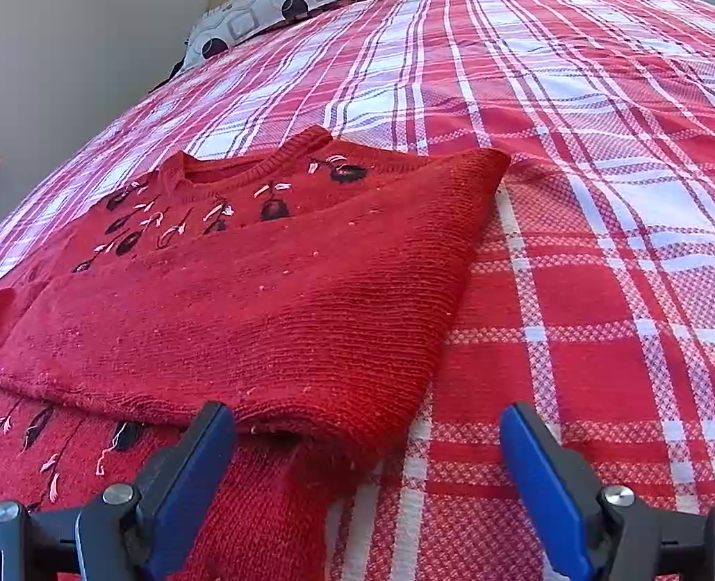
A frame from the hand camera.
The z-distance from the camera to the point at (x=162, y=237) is 11.1 in.
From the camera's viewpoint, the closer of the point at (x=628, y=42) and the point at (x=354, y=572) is the point at (x=354, y=572).
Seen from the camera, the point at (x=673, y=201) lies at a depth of 6.3 in.
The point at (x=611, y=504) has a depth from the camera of 2.5 in.
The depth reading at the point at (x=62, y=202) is 20.0 in.
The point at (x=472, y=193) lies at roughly 7.3 in from the camera.
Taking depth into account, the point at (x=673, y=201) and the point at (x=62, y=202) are 26.9 in apart.
